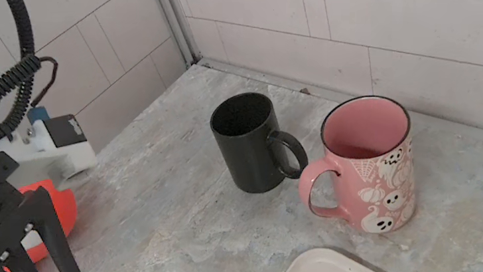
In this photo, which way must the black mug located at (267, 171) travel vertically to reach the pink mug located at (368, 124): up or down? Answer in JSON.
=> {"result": "up"}
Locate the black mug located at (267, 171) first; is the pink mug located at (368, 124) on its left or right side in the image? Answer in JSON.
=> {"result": "right"}
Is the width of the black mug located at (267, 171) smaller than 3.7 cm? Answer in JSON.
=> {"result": false}
